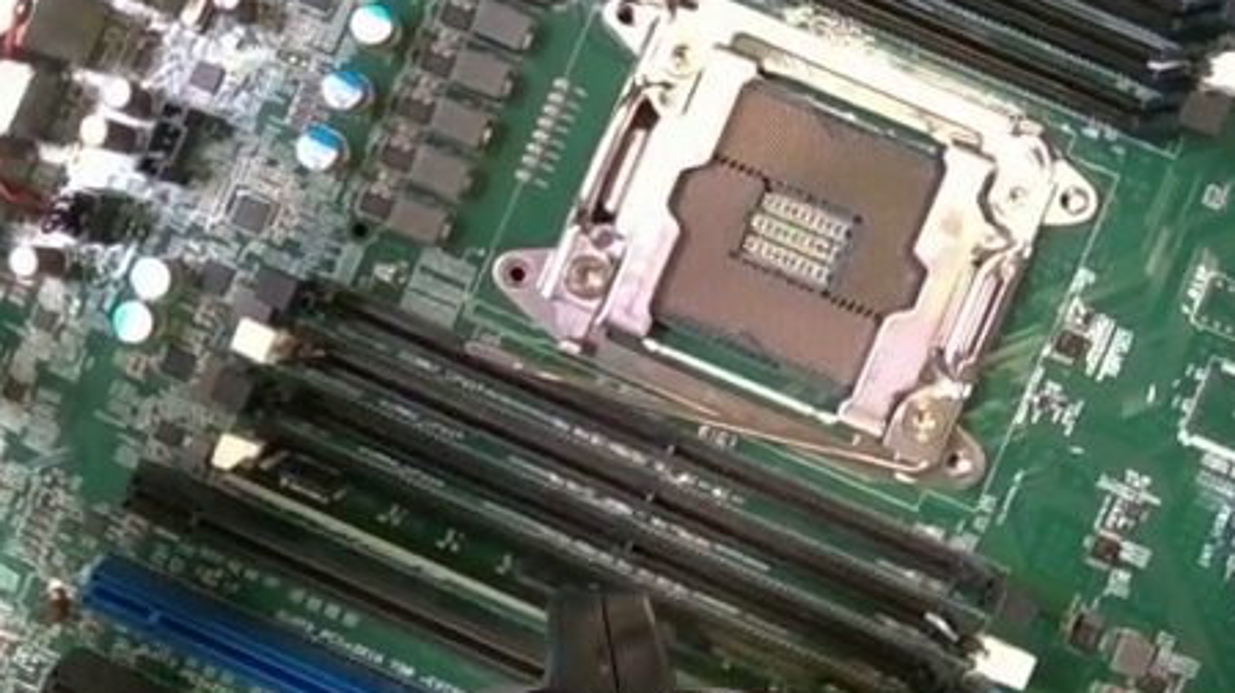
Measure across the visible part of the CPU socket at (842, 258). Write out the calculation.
True size ≈ 8.4 cm
Endpoints: (596, 149), (996, 327)
Size in pixels = √((996 - 596)² + (327 - 149)²) = 438 px
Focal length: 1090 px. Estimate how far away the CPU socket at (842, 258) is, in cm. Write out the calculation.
Depth = focal length · true size / size in pixels = 1090 · 8.4 / 438 = 20.9 cm
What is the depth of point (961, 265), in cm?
20.7
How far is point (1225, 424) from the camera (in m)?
0.209
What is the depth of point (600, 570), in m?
0.211
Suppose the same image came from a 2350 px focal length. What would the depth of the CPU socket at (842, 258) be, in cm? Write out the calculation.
Depth = focal length · true size / size in pixels = 2350 · 8.4 / 438 = 45.1 cm
